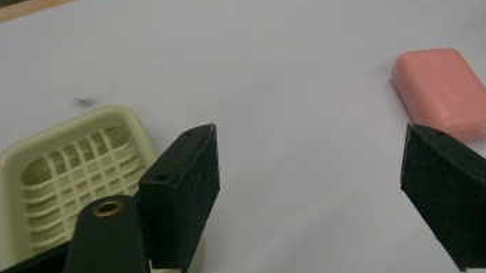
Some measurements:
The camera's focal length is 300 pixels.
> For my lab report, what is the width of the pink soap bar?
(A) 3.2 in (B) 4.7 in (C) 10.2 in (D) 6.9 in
A
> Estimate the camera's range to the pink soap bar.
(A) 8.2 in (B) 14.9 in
A
